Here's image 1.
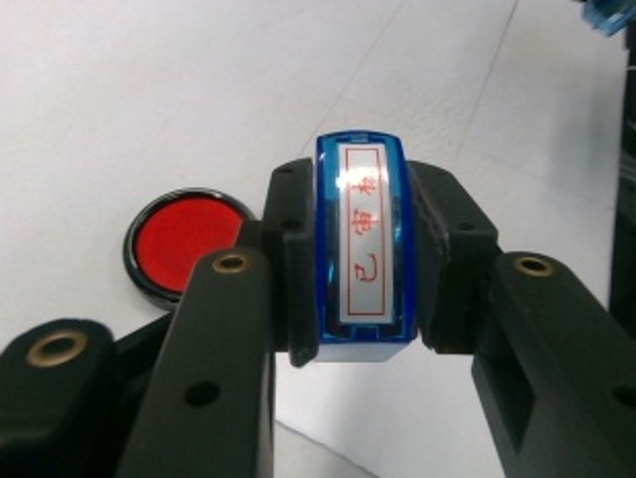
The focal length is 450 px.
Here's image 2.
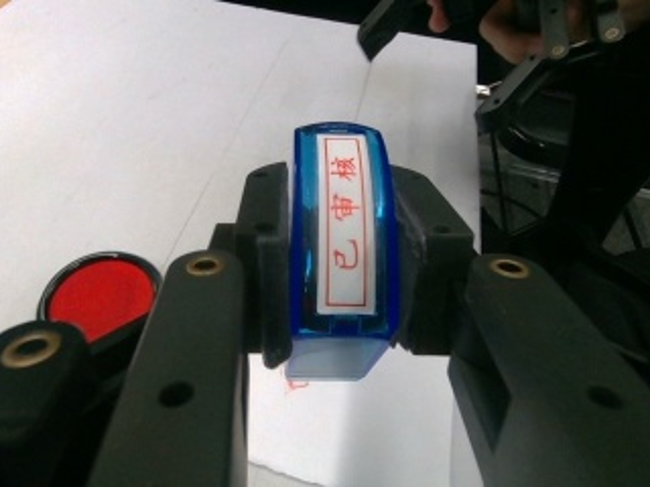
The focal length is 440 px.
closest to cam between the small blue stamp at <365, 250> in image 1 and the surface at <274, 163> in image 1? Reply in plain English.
Of the two, the small blue stamp at <365, 250> in image 1 and the surface at <274, 163> in image 1, the one nearest the camera is the small blue stamp at <365, 250> in image 1.
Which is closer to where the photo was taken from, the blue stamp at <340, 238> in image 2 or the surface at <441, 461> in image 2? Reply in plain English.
Checking the blue stamp at <340, 238> in image 2 against the surface at <441, 461> in image 2, the one with less depth is the blue stamp at <340, 238> in image 2.
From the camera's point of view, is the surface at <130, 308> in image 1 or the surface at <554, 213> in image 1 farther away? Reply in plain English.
Given the surface at <554, 213> in image 1 and the surface at <130, 308> in image 1, the farther one from the lens is the surface at <554, 213> in image 1.
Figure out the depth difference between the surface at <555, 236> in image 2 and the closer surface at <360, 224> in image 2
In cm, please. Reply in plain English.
The surface at <555, 236> in image 2 sits deeper in the scene than the surface at <360, 224> in image 2, by 29 cm.
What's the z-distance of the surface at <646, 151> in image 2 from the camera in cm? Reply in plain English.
The surface at <646, 151> in image 2 sits 38 cm from the camera.
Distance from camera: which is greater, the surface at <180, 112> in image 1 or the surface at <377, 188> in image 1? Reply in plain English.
Of the surface at <180, 112> in image 1 and the surface at <377, 188> in image 1, the more remote from the camera is the surface at <180, 112> in image 1.
